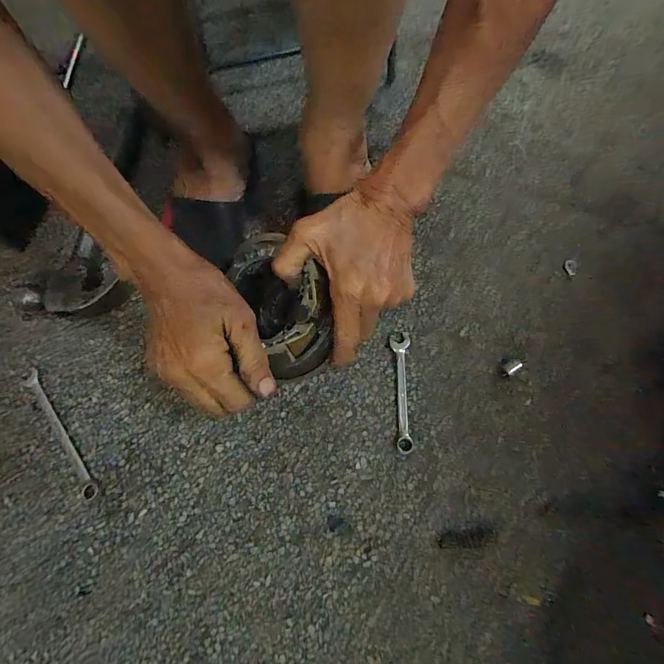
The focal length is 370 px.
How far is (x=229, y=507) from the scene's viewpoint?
336mm

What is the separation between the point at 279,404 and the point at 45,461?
231mm

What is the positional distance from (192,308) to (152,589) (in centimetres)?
25.4

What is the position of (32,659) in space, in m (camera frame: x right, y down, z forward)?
(-0.248, 0.270, 0.305)

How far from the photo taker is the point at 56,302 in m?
0.383

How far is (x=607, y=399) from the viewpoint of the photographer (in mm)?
378

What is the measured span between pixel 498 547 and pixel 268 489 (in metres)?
0.208

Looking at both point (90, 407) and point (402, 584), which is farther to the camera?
point (90, 407)

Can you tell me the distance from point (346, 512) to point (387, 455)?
2.42 inches

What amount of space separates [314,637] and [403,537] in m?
0.106

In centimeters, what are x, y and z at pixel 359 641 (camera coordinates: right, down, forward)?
(2.2, 25.1, 30.0)

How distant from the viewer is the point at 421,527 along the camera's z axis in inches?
12.81

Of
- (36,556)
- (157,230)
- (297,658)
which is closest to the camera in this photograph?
(157,230)

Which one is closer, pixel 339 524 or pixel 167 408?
pixel 339 524

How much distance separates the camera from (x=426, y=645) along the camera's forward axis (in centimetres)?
30.0

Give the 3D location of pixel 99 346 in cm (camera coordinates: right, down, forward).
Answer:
(-24.7, 1.6, 39.2)

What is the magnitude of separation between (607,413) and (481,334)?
0.505 ft

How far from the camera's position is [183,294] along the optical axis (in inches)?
9.81

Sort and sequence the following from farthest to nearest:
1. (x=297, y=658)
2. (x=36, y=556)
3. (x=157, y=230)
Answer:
(x=36, y=556)
(x=297, y=658)
(x=157, y=230)

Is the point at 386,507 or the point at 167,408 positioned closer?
the point at 386,507

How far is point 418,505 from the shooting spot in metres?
0.331

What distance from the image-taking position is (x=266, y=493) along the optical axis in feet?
1.111

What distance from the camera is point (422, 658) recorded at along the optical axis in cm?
29.8
